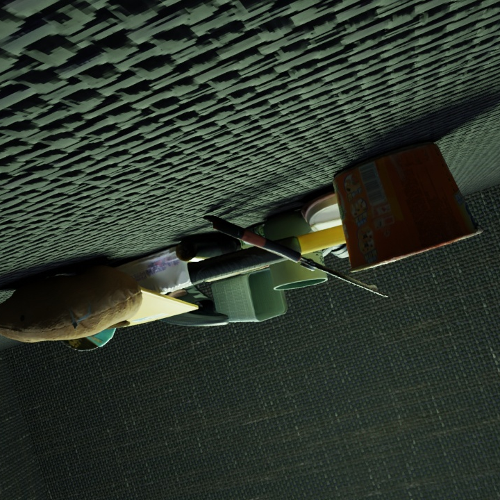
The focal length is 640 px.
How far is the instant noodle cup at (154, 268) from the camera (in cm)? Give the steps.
Edge pixels: (117, 268), (192, 284)
Physical size across the line of sight ≈ 12.1 cm
Apparent size = √((192 − 117)² + (284 − 268)²) = 77 px
Distance from the camera = focal length × physical size ÷ apparent size = 640 × 12.1 ÷ 77 = 100.6 cm
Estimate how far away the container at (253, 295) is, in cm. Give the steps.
Edge pixels: (215, 308), (284, 292)
Physical size across the line of sight ≈ 13.3 cm
Apparent size = √((284 − 215)² + (308 − 292)²) = 71 px
Distance from the camera = focal length × physical size ÷ apparent size = 640 × 13.3 ÷ 71 = 119.9 cm
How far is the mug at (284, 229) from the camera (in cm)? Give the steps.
Edge pixels: (282, 213), (301, 288)
Physical size across the line of sight ≈ 11.8 cm
Apparent size = √((301 − 282)² + (288 − 213)²) = 77 px
Distance from the camera = focal length × physical size ÷ apparent size = 640 × 11.8 ÷ 77 = 98.1 cm
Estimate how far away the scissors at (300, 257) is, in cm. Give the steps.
Edge pixels: (204, 218), (387, 296)
Physical size across the line of sight ≈ 22.8 cm
Apparent size = √((387 − 204)² + (296 − 218)²) = 199 px
Distance from the camera = focal length × physical size ÷ apparent size = 640 × 22.8 ÷ 199 = 73.3 cm
